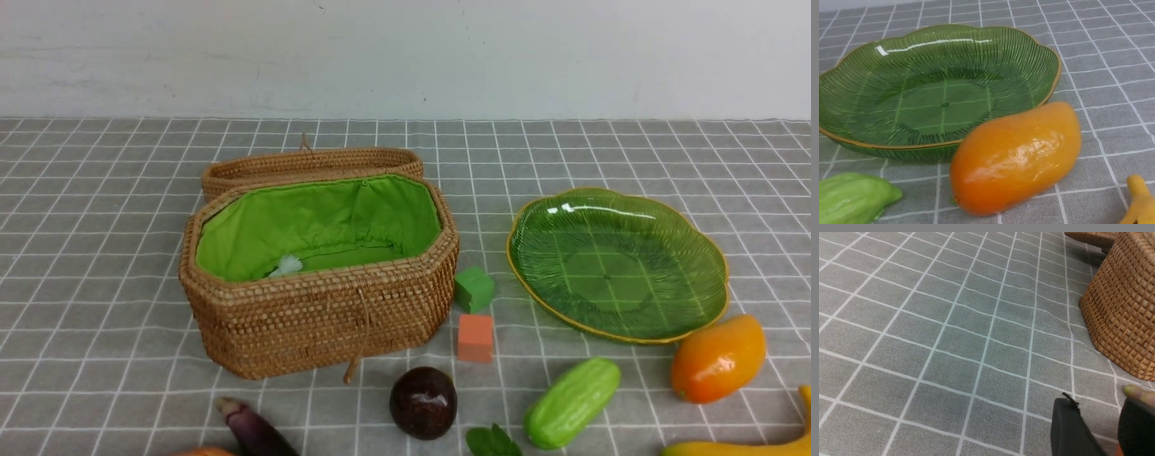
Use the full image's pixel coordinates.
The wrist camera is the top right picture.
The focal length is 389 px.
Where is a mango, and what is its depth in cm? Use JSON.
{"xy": [1016, 156], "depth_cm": 26.8}
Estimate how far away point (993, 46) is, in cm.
46.2
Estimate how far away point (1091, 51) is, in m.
0.488
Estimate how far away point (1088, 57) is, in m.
0.477
